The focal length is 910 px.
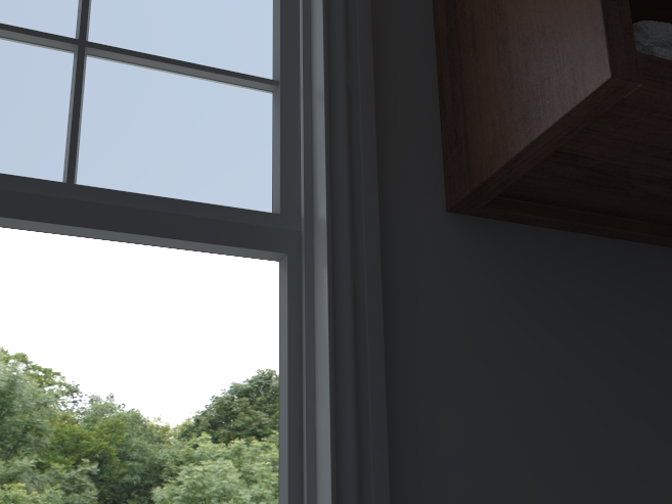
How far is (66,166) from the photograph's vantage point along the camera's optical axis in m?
1.13

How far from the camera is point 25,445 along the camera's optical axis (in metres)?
12.9

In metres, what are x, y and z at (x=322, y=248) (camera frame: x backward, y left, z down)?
(-1.12, 0.02, 0.00)

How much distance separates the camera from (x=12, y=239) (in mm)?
14146

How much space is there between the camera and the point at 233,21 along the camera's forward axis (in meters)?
3.26

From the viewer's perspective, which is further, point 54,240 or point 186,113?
point 54,240

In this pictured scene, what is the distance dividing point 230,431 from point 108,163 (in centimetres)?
1112

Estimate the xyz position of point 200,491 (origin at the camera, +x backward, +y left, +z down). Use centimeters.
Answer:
(-1314, 195, 347)

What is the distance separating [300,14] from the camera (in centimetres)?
129

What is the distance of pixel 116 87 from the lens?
9.96ft

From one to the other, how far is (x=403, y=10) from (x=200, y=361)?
42.9 ft

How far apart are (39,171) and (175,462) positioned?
1103cm

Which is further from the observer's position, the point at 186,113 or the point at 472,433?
the point at 186,113

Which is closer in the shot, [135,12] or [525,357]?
[525,357]

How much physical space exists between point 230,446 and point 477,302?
1274 cm

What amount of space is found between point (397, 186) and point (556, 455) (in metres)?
0.41

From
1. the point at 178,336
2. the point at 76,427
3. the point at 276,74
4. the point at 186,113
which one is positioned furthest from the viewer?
the point at 178,336

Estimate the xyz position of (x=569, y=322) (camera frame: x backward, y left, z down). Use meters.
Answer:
(-1.24, -0.32, 0.10)

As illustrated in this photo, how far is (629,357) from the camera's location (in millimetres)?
1258

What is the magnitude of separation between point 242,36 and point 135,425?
11.0 meters

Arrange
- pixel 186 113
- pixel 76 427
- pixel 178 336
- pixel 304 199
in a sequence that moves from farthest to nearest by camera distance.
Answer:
pixel 178 336 > pixel 76 427 > pixel 186 113 > pixel 304 199

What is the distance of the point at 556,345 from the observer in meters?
1.22

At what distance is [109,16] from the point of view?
312 cm
